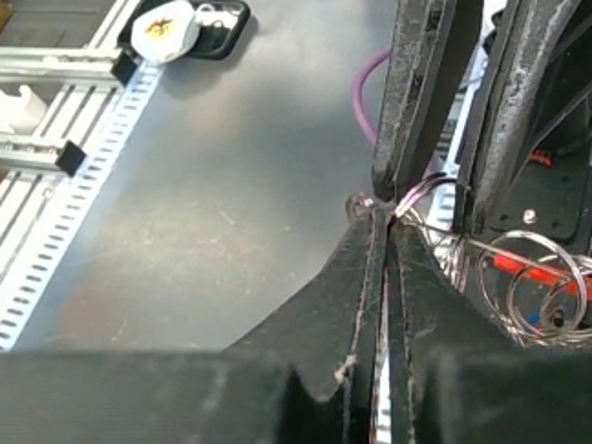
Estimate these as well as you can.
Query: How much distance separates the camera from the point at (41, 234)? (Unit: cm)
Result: ~73.0 cm
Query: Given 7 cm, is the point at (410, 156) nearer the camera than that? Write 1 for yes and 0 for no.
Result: 0
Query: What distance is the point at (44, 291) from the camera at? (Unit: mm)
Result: ~693 mm
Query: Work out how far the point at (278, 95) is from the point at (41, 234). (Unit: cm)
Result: ~26.3 cm
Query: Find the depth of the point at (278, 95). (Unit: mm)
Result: ~701 mm
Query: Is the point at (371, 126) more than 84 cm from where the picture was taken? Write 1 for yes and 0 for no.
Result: 0
